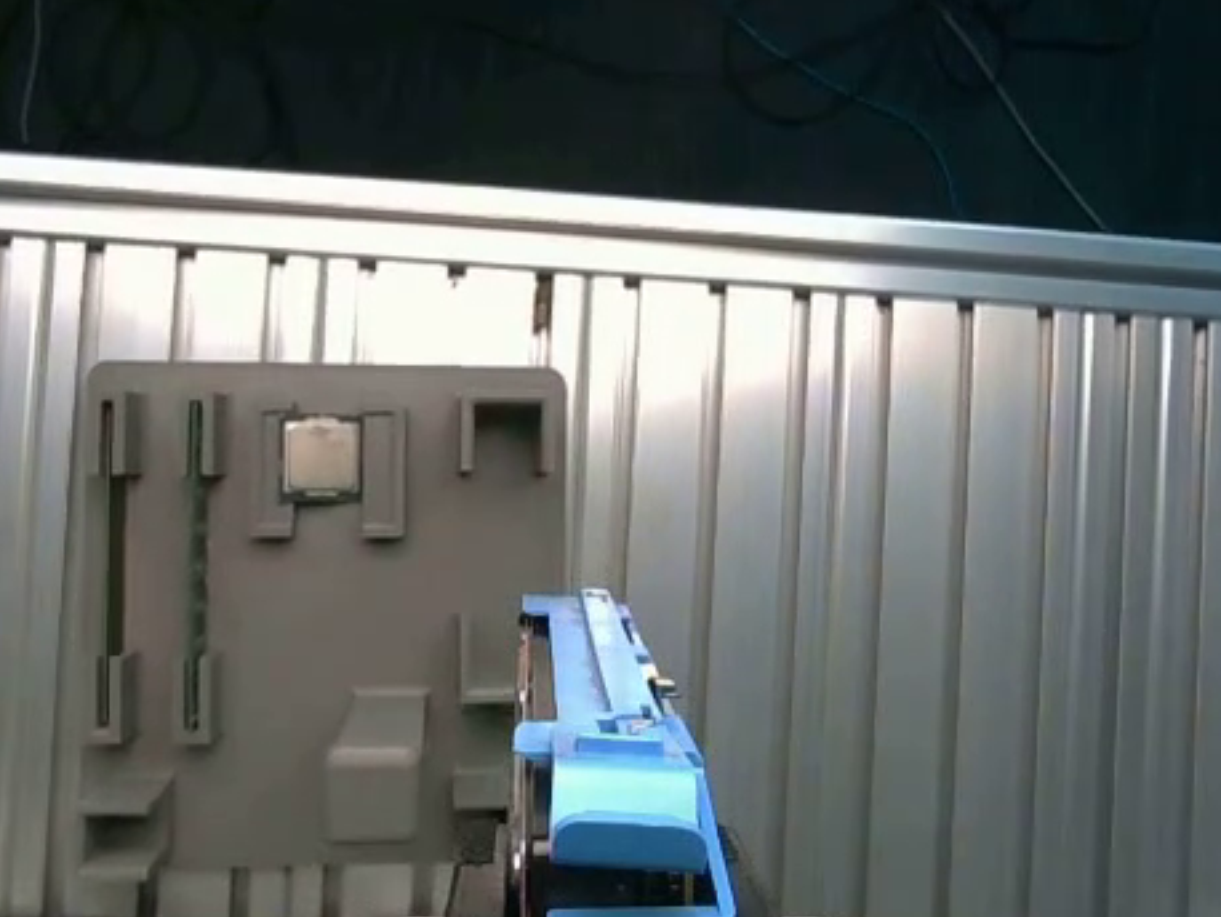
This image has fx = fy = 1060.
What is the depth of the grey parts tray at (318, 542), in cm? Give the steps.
Actual size ≈ 21.5 cm
Edge pixels: (314, 366), (314, 862)
Size in the image = 862 − 366 = 496 px
Depth = focal length × actual size / size in the image = 1060 × 21.5 / 496 = 45.9 cm
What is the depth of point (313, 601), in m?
0.455
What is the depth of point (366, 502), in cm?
45.2
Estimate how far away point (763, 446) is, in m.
0.486
